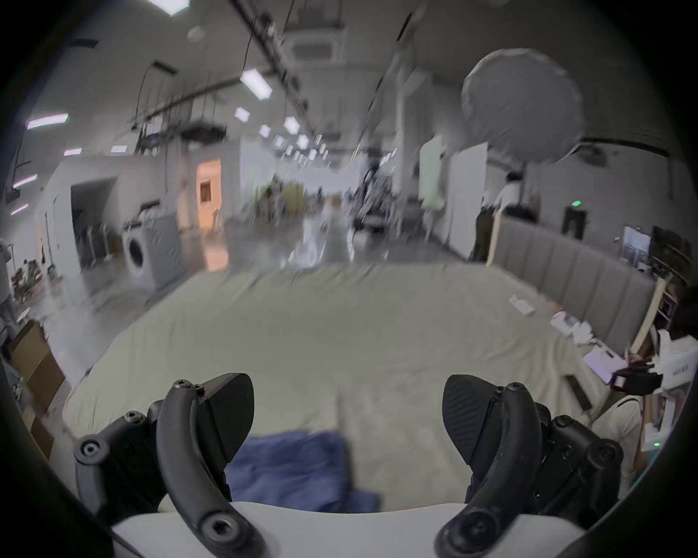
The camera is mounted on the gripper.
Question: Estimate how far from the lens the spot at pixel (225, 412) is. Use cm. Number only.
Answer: 7

